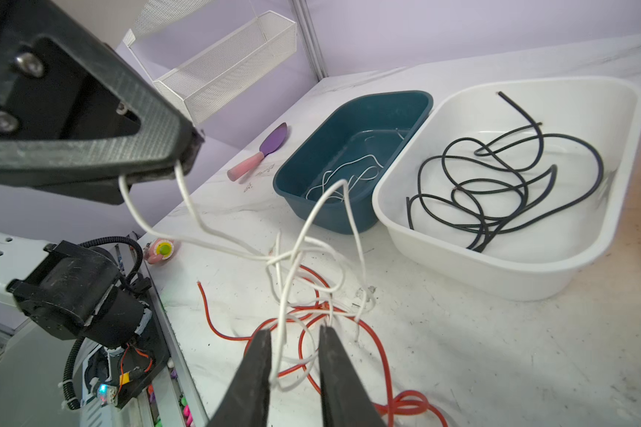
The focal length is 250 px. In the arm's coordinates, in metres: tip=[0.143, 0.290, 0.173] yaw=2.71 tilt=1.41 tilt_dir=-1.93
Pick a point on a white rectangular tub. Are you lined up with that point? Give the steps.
White rectangular tub: pixel (517, 280)
Going straight down, the gripper lands: below the picture
Offset right in the picture ≈ 0.125 m
Offset up in the picture ≈ 0.062 m
Picture right, in the arm's axes = (cos(yaw), sin(yaw)) = (cos(2.71), sin(2.71)) = (-0.908, 0.418)
Picture up, in the arm's axes = (-sin(yaw), cos(yaw)) = (-0.418, -0.908)
Move = offset right · picture right + offset up · picture up = 0.125 · (-0.908, 0.418) + 0.062 · (-0.418, -0.908) = (-0.139, -0.004) m
New position = tip + move = (0.143, 0.290) + (-0.139, -0.004) = (0.004, 0.286) m
Length of the move = √((-0.139)² + (-0.004)²) = 0.139 m
Lined up (within 0.02 m)? 0.139 ≥ 0.02, so no
